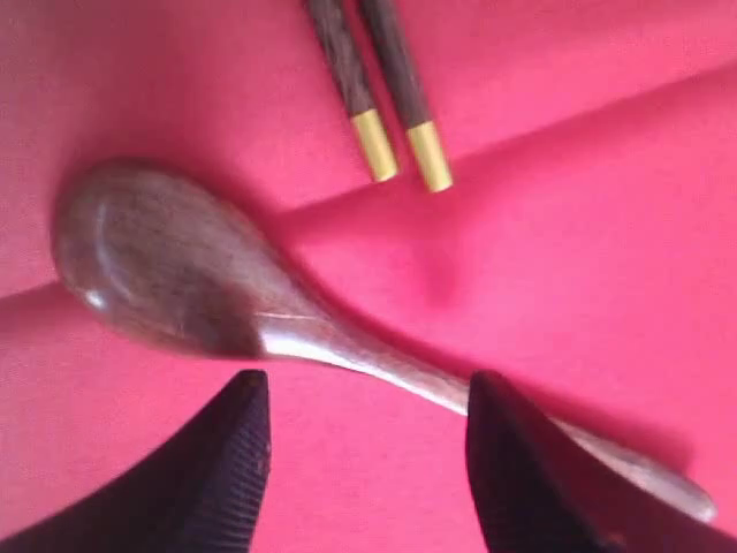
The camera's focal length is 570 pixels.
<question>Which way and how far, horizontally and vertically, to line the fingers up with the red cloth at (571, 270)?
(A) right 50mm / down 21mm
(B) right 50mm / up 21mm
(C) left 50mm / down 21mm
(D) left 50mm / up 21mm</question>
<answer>B</answer>
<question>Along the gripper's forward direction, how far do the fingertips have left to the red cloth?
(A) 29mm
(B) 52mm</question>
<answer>A</answer>
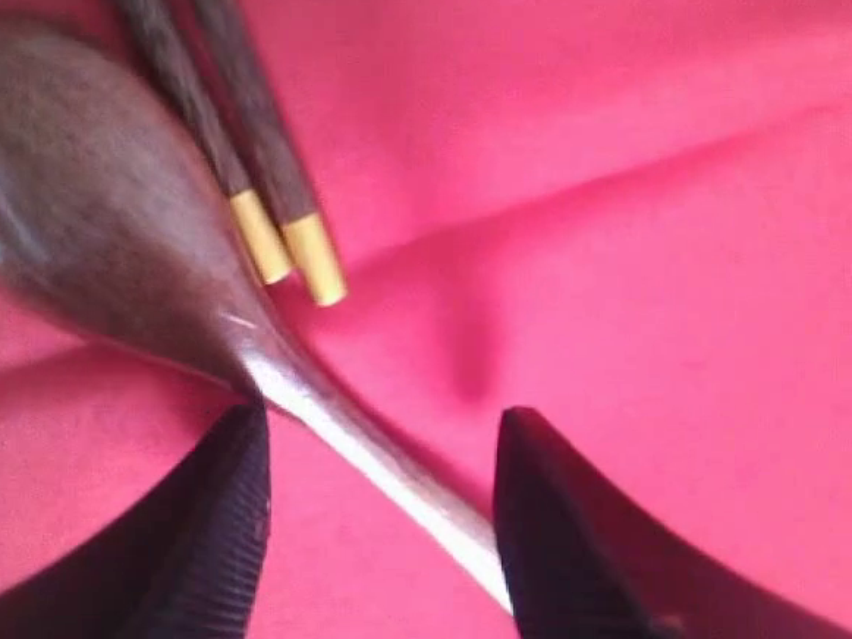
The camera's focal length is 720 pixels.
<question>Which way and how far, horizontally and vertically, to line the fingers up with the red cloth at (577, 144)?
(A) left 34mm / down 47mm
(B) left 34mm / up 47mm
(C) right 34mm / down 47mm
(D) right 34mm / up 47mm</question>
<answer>D</answer>
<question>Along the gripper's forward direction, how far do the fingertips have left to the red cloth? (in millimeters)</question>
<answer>28mm</answer>
